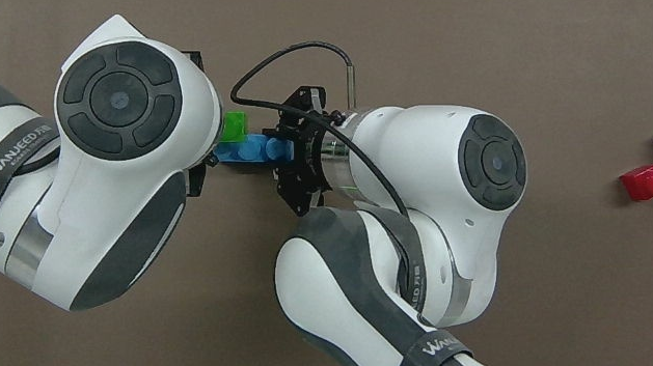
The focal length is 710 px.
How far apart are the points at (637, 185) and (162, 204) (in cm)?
60.8
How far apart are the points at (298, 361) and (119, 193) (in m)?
0.488
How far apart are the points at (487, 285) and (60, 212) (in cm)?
32.2
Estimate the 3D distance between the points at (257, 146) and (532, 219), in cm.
33.8
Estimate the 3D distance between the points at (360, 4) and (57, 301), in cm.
54.0
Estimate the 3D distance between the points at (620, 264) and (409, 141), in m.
0.443
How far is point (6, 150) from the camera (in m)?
0.425
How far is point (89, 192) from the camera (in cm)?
40.7
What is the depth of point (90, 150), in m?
0.393
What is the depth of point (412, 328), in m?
0.443
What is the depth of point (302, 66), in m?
0.864
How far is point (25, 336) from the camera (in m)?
0.817
